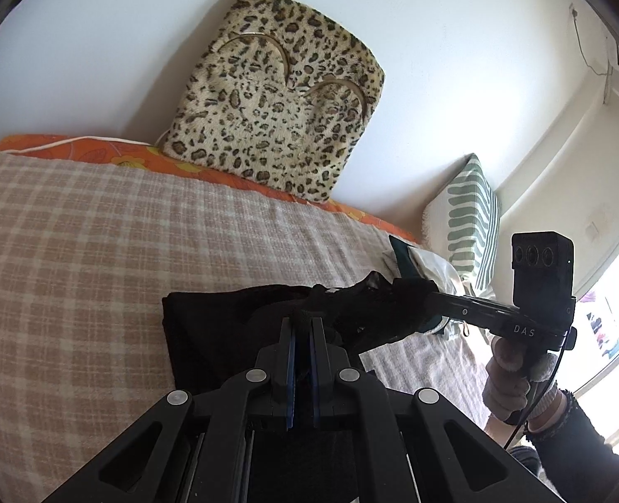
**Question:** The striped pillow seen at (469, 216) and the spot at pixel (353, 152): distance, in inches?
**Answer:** 20.7

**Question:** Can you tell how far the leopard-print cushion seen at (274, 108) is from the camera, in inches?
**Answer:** 15.8

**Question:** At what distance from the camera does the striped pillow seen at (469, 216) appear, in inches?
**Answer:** 31.8

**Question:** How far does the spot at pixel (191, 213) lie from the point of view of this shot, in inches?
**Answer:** 11.9

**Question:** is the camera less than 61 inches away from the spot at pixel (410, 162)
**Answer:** Yes.

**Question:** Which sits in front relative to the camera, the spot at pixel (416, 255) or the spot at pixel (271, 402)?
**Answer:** spot at pixel (271, 402)

